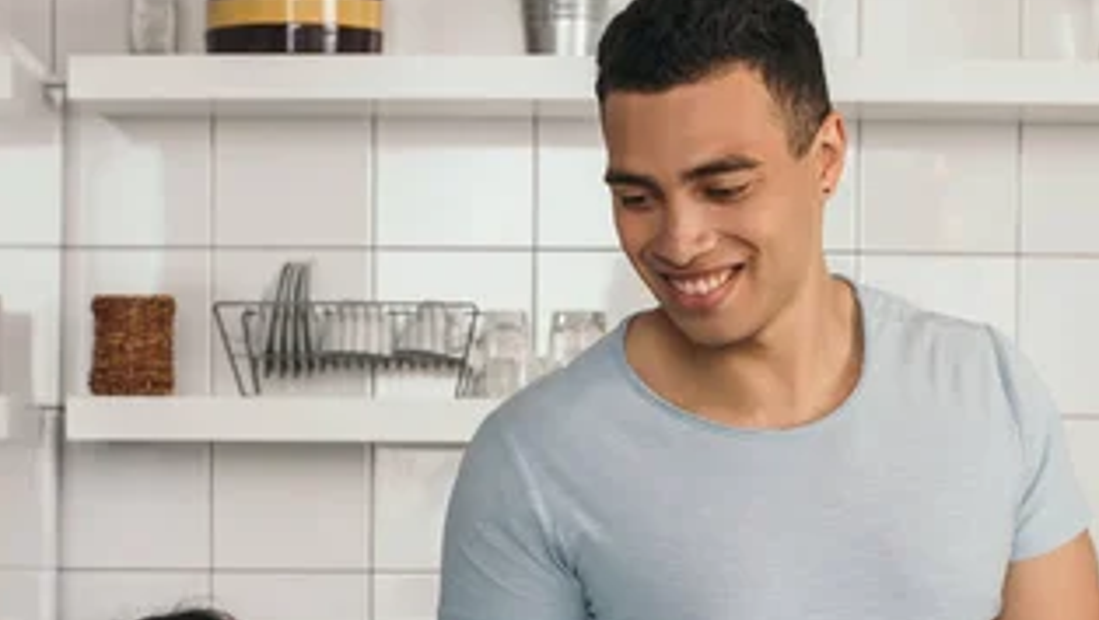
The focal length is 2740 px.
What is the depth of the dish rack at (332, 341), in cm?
330.9
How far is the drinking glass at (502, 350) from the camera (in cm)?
331.2
